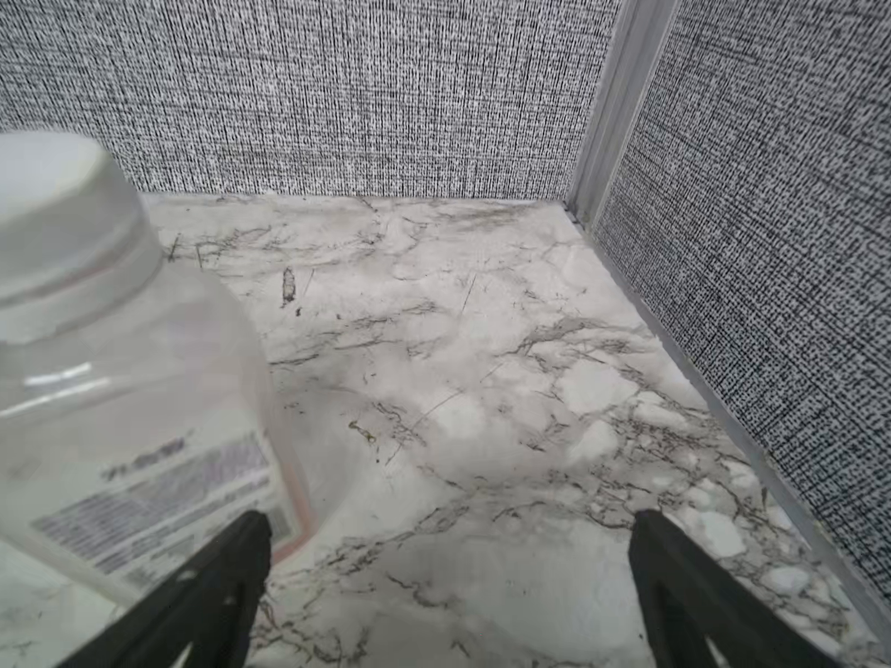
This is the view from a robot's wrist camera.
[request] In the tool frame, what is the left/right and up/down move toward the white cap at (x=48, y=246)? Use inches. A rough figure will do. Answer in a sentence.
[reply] Getting the TCP in line with the white cap at (x=48, y=246) takes 3 in left and 3 in up.
